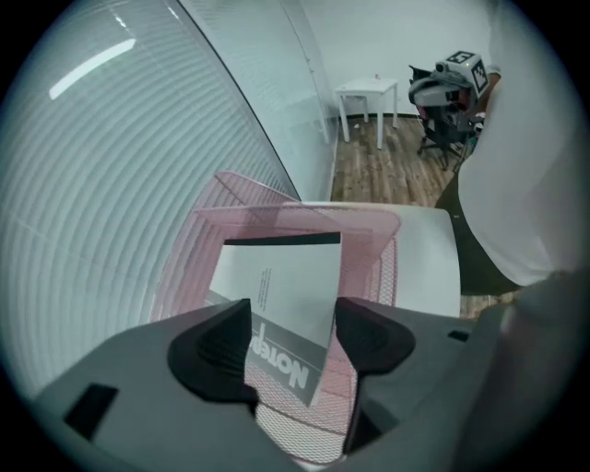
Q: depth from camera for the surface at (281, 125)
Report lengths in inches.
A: Estimated at 20.9 in.
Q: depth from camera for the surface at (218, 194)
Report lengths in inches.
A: Estimated at 10.7 in.
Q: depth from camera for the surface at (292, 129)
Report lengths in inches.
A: Estimated at 24.7 in.
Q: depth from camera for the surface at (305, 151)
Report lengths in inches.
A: Estimated at 31.5 in.
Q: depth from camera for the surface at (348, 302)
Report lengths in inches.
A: Estimated at 2.8 in.
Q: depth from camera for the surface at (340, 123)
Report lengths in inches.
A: Estimated at 77.9 in.
